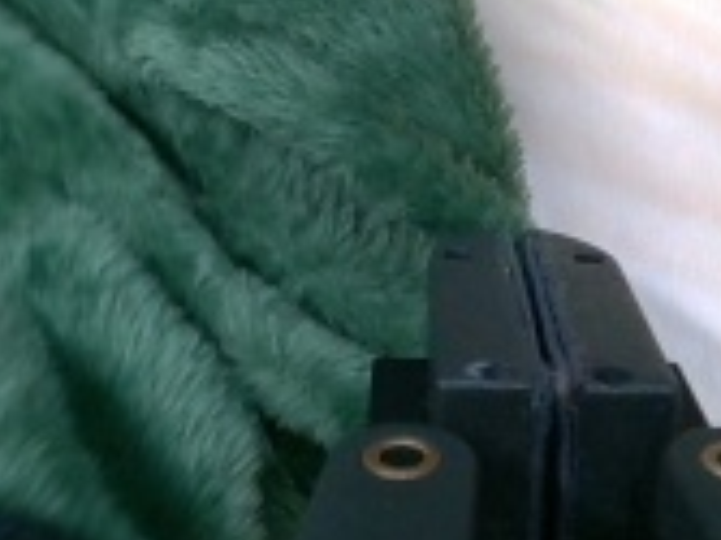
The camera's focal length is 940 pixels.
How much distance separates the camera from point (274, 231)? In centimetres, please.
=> Roughly 11.5 centimetres from the viewpoint.
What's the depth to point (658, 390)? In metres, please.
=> Estimated at 0.074 metres.
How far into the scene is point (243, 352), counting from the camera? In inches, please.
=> Depth: 4.4 inches.
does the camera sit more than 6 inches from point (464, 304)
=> no
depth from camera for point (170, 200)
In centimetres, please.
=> I'd estimate 12.0 centimetres.
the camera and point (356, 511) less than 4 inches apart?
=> yes
